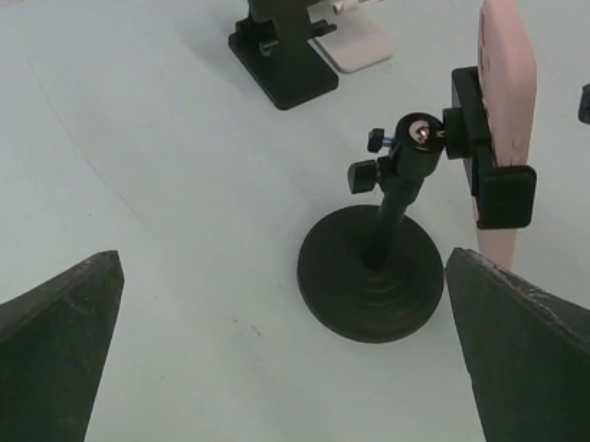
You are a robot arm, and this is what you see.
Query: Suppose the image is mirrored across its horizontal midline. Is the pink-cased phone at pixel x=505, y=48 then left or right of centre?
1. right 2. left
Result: 1
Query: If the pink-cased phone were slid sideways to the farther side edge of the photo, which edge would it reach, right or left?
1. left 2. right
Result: 1
